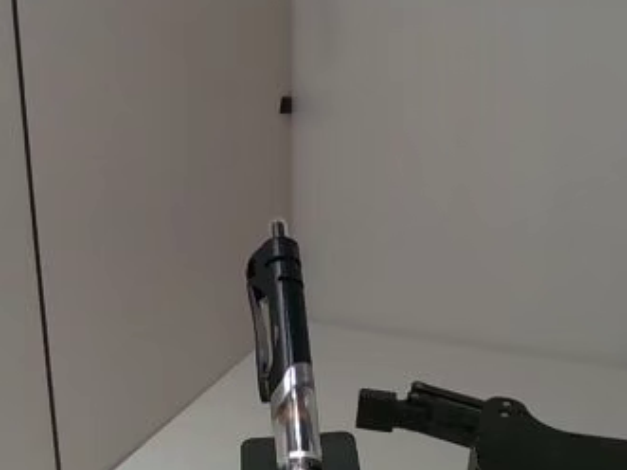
[INFO] the surface at 495,313 to the surface at 220,332 straight line: 11.6 in
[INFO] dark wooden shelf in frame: false
[INFO] pen (x, y): 286,351
[INFO] the surface at 29,156 camera range: 18.2 in
